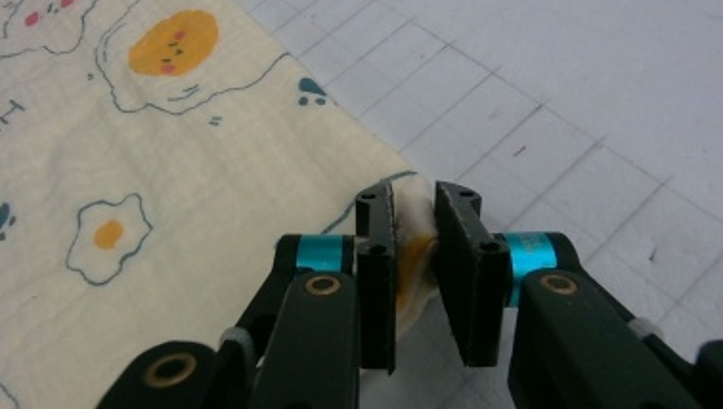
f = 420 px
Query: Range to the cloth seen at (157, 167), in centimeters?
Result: Somewhere near 14.5 centimeters.
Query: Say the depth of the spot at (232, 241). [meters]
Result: I'd say 0.125 meters.
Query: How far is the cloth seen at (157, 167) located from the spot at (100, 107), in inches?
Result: Around 1.8 inches.
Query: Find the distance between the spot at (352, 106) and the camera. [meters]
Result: The camera is 0.138 meters from the spot at (352, 106).
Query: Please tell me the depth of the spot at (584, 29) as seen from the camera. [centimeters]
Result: Close to 13.2 centimeters.
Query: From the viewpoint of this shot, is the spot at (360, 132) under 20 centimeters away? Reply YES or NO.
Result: YES.
